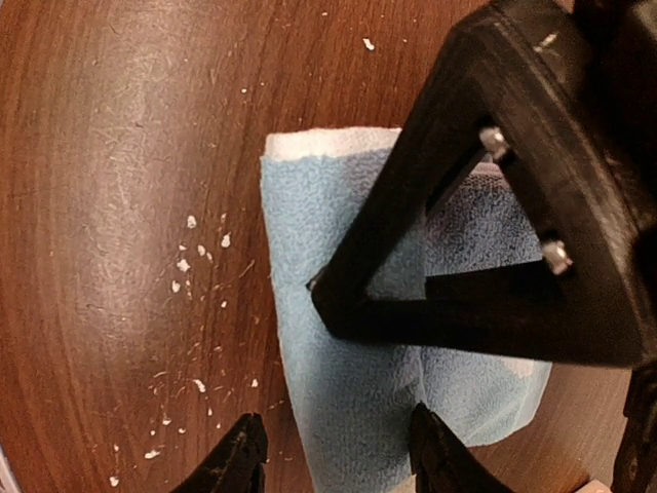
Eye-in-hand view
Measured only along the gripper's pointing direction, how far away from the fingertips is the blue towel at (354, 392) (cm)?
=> 0.6 cm
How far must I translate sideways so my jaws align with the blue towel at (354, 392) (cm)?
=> right: 0.4 cm
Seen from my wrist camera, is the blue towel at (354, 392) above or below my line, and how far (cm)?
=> up: 1.1 cm
